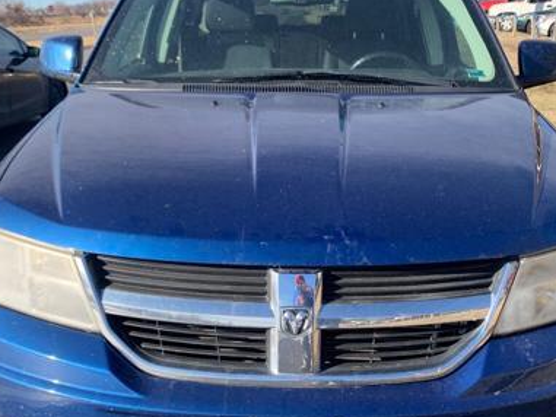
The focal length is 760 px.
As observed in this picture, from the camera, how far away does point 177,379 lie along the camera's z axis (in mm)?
1874

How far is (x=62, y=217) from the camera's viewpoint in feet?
6.56

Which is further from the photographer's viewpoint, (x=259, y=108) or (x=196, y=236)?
(x=259, y=108)

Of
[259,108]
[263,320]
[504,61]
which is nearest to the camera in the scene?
[263,320]

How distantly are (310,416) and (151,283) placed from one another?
516mm

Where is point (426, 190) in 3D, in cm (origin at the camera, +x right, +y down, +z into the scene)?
(41, -5, 206)

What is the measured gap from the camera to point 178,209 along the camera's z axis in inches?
77.7

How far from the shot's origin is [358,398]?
6.01 feet

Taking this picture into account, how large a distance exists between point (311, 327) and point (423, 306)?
0.29 meters

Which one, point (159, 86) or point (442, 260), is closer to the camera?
point (442, 260)

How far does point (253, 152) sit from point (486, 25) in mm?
1726

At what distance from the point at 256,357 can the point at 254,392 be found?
0.29 feet

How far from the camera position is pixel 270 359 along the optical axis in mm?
1859

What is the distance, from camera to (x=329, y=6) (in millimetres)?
3552

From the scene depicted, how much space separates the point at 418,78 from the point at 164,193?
1.52 m

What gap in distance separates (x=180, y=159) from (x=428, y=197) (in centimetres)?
74

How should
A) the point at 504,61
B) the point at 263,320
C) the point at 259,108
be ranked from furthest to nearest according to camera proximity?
the point at 504,61, the point at 259,108, the point at 263,320

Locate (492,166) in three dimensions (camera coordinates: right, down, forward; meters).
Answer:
(0.63, -0.12, 2.21)

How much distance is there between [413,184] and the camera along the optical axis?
2085 millimetres

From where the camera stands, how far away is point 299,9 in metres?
3.53

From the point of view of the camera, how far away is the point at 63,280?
1.96m

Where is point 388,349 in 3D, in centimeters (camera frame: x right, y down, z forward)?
(28, 36, 190)

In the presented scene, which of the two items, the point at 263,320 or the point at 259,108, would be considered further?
the point at 259,108
